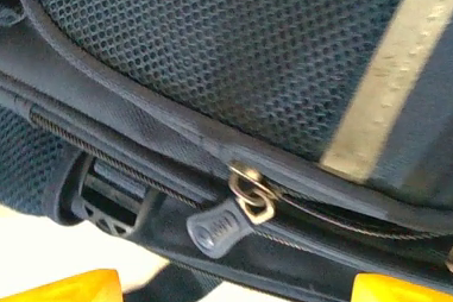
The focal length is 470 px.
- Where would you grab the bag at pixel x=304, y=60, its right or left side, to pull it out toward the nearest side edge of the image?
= right
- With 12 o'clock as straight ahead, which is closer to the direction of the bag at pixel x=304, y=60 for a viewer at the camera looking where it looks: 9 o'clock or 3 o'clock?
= 3 o'clock
